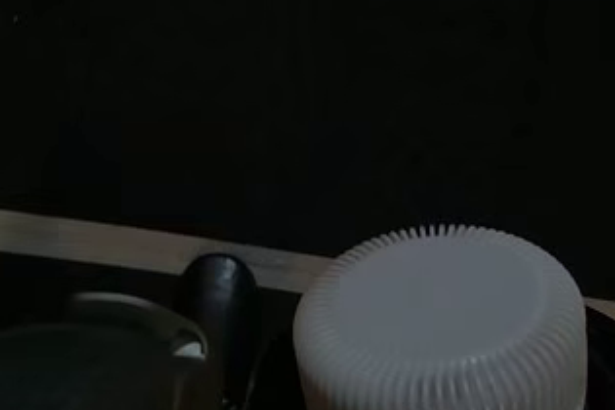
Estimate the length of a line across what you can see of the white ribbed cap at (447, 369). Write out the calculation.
Real span ≈ 2.5 cm
Edge pixels: (304, 381), (584, 359)
Span in pixels = √((584 - 304)² + (381 - 359)²) = 281 px
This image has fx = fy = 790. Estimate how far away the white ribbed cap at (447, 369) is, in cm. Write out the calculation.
Distance = focal length × real span / span in pixels = 790 × 2.5 / 281 = 7.0 cm
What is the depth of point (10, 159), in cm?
60.5
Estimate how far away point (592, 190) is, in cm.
65.8
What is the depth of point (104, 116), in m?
0.617
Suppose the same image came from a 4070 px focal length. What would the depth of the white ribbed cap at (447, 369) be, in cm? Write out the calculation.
Distance = focal length × real span / span in pixels = 4070 × 2.5 / 281 = 36.2 cm
